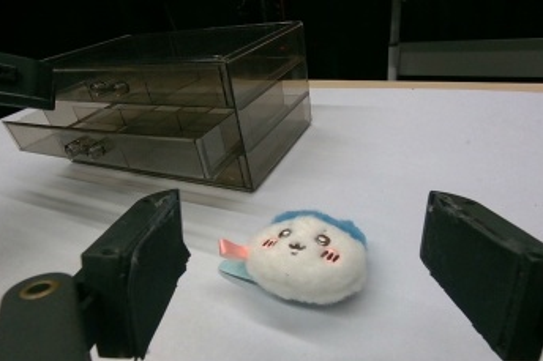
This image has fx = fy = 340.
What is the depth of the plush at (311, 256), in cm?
18.2
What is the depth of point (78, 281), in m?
0.066
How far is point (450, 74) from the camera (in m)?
1.528
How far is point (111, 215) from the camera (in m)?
0.278
